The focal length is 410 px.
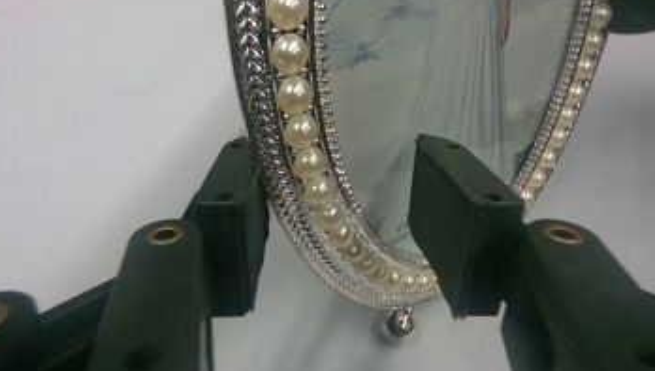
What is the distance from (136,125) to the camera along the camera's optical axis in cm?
19.6

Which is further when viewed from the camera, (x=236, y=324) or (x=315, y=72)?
(x=236, y=324)

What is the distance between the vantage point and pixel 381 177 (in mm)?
107

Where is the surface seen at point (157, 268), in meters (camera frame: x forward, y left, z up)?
(0.065, 0.027, -0.013)

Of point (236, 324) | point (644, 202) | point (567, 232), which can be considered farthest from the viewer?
point (644, 202)

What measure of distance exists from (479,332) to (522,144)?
0.235ft

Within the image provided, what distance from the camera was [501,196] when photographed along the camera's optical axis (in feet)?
0.26

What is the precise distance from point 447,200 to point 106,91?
0.635 feet

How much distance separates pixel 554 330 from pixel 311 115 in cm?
5.6

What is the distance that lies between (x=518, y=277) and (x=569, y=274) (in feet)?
0.04

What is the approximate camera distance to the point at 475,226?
78 mm

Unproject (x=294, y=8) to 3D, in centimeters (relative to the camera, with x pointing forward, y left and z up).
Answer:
(7.6, 0.6, 3.3)

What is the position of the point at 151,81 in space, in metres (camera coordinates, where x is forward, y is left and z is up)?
(0.217, 0.095, 0.056)

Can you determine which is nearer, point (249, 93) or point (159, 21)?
point (249, 93)

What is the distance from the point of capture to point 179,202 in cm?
17.1

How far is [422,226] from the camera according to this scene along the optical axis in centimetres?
9.9

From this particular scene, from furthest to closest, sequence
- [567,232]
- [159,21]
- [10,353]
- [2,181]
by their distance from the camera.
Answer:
1. [159,21]
2. [2,181]
3. [567,232]
4. [10,353]

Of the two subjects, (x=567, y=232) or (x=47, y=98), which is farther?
(x=47, y=98)

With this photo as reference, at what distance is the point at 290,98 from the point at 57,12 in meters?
0.25

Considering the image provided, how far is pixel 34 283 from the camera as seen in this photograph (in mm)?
142

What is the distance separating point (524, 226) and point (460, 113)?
0.06 m

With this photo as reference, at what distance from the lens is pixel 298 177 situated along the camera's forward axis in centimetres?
8.7

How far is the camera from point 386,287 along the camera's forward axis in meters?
0.11
